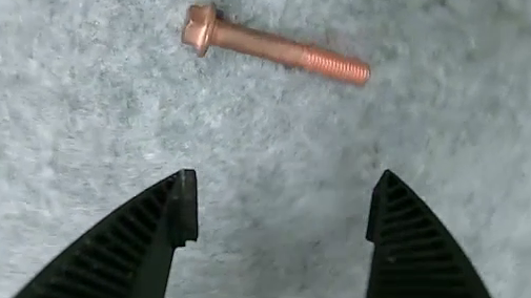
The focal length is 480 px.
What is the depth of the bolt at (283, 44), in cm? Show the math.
Physical span ≈ 6.9 cm
Edges: (183, 26), (359, 59)
Span in pixels = √((359 − 183)² + (59 − 26)²) = 179 px
Distance = focal length × physical span / span in pixels = 480 × 6.9 / 179 = 18.5 cm
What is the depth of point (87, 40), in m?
0.18
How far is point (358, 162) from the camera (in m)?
0.21
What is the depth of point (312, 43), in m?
0.19
